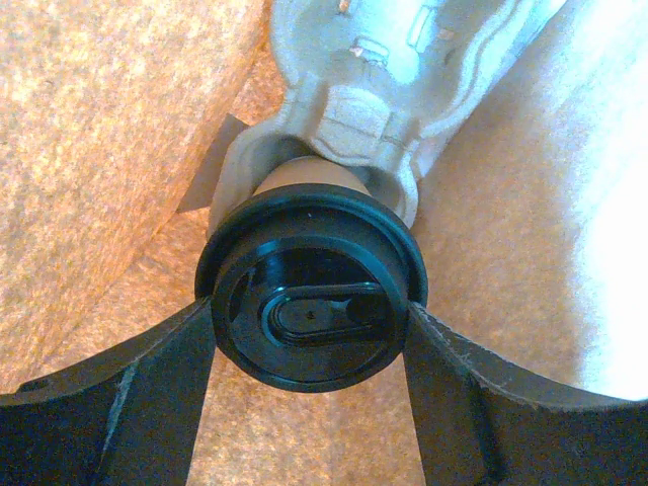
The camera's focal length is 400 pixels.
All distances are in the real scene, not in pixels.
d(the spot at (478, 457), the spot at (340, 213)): 9 centimeters.
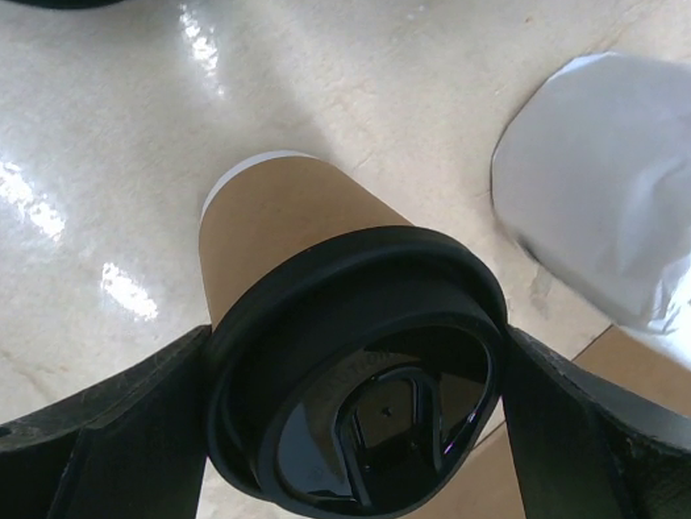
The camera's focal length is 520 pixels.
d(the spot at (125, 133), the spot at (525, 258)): 20 centimeters.
